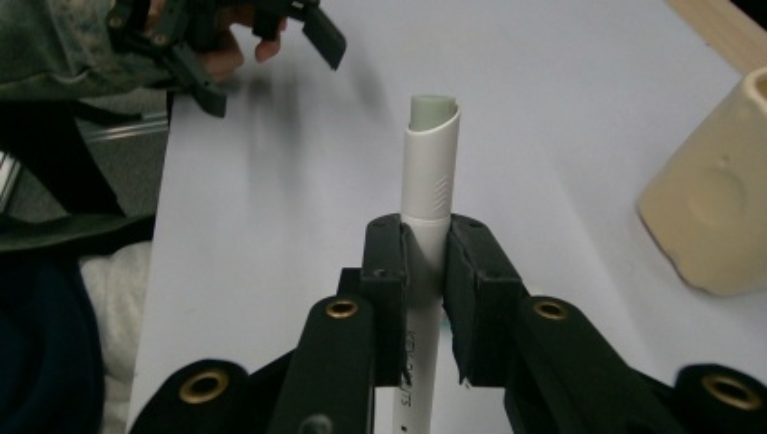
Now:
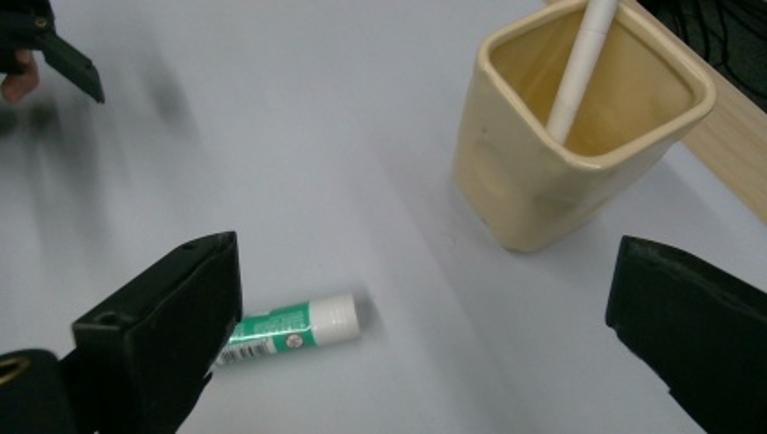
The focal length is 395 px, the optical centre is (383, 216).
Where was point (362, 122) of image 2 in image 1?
[546, 143]
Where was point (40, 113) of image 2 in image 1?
[259, 84]
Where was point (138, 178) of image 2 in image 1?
[335, 148]
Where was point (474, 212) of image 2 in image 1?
[655, 246]
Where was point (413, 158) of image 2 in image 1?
[594, 184]
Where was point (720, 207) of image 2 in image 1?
out of view
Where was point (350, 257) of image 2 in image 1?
[525, 258]
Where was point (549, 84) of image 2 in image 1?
out of view
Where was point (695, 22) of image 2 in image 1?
out of view
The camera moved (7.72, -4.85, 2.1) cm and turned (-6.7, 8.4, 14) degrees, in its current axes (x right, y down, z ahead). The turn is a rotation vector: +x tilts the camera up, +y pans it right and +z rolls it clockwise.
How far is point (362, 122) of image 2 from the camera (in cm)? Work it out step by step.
Match in image 1: (546, 143)
Lens distortion: small
With the camera's turn undone = (546, 143) rotated by (6.7, -8.4, -14) degrees = (459, 68)
Shift in x = 459 − 362 = 97 px
Pixels from centre = 459 − 383 = 76 px
Depth = (focal length × move right − pixels from centre × move ahead) / shift = (395 × 7.72 − 76 × 2.1) / 97 = (3049.4 − 159.6) / 97 = 2889.8 / 97 = 29.8 cm
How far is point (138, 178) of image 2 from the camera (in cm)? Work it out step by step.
Match in image 1: (335, 148)
Lens distortion: small
With the camera's turn undone = (335, 148) rotated by (6.7, -8.4, -14) degrees = (251, 119)
Shift in x = 251 − 138 = 113 px
Pixels from centre = 251 − 383 = -132 px
Depth = (focal length × move right − pixels from centre × move ahead) / shift = (395 × 7.72 − (-132) × 2.1) / 113 = (3049.4 − (-277.2)) / 113 = 3326.6 / 113 = 29.4 cm
